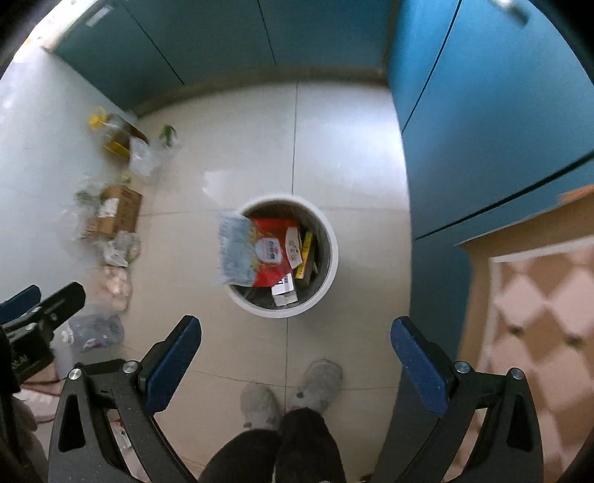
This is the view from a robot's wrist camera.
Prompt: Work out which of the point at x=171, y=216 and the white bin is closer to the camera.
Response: the white bin

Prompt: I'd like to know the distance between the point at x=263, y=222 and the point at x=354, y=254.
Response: 29.0 cm

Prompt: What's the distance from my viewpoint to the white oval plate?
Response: I can't answer that: there isn't a white oval plate in the photo.

